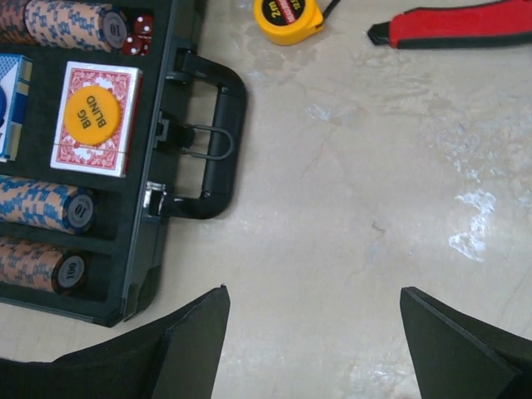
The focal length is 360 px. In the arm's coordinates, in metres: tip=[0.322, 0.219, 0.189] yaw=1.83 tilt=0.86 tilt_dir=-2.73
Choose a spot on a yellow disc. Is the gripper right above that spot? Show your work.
Yellow disc: at (91, 112)
Going straight down, the gripper lands at: (349, 267)
Gap right in the picture ≈ -0.201 m
Gap up in the picture ≈ 0.128 m
Picture right, in the arm's axes = (cos(yaw), sin(yaw)) = (cos(1.83), sin(1.83)) = (-0.256, 0.967)
Picture up, in the arm's axes = (-sin(yaw), cos(yaw)) = (-0.967, -0.256)
Move = gap right × picture right + gap up × picture up = -0.201 × (-0.256, 0.967) + 0.128 × (-0.967, -0.256) = (-0.072, -0.227) m
New position = tip + move = (0.322, 0.219) + (-0.072, -0.227) = (0.250, -0.008) m
Distance to move = √((-0.072)² + (-0.227)²) = 0.238 m
Lined up (within 0.02 m)? 0.238 ≥ 0.02, so no
